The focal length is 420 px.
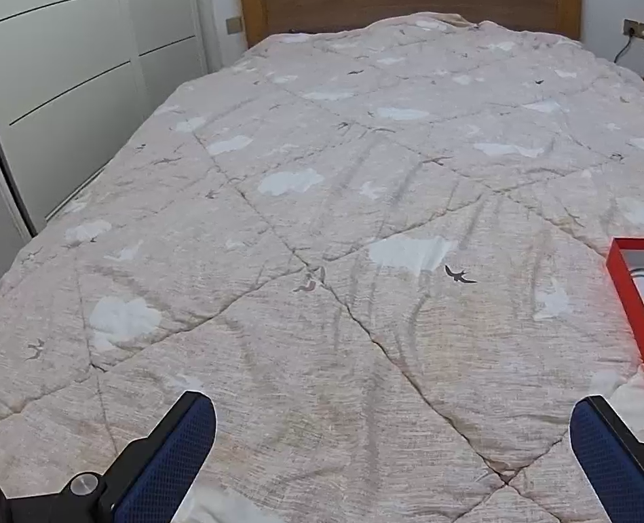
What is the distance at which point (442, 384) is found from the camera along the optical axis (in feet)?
1.064

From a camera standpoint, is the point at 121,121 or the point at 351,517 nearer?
the point at 351,517

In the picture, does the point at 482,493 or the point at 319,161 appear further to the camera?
the point at 319,161

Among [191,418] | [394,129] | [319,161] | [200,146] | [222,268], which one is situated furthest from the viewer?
[200,146]

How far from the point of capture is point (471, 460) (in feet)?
0.883

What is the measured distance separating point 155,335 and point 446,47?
50.17 inches

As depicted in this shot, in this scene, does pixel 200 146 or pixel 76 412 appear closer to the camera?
pixel 76 412

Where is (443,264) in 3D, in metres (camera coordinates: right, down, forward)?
(0.129, 0.003, 0.433)

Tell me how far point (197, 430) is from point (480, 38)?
5.081 ft

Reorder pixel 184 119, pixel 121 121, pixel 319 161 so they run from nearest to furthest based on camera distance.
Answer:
pixel 319 161 → pixel 184 119 → pixel 121 121

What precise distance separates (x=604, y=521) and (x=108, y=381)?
0.457 meters

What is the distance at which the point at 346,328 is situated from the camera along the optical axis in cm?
38.8

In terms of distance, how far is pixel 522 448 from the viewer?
0.265m

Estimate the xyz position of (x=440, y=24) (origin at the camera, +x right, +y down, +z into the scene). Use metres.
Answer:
(0.407, -0.900, 1.345)

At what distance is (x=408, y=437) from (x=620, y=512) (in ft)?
0.817

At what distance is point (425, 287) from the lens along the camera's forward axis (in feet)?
1.351

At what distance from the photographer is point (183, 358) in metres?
0.393

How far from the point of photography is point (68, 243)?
610 millimetres

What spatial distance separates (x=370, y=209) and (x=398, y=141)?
0.807 feet

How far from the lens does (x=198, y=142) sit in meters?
0.880

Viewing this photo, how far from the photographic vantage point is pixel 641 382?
10.77 inches

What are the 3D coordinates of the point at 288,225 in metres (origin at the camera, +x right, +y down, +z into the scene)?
(-0.043, -0.046, 0.537)

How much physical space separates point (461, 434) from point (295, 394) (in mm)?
142
